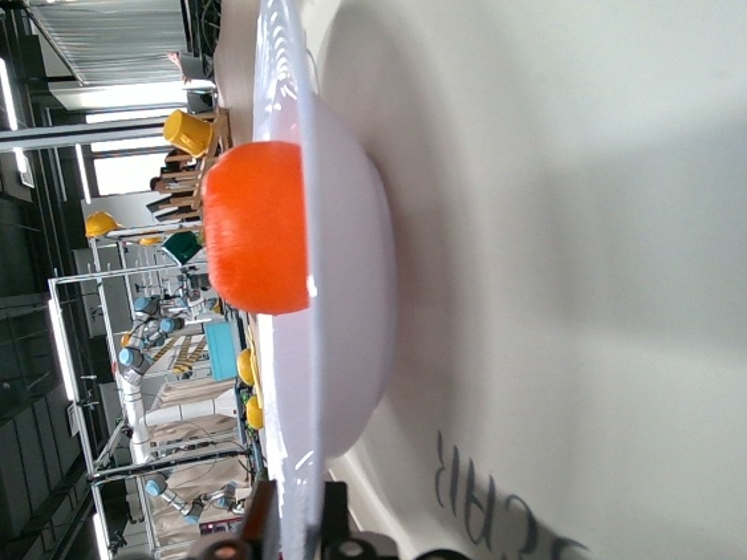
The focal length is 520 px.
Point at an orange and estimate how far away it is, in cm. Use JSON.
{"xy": [255, 222], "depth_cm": 19.2}
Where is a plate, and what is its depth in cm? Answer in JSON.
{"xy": [325, 354], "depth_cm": 12.3}
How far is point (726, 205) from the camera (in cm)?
6.5
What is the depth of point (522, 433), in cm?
12.2
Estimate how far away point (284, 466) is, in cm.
23.7
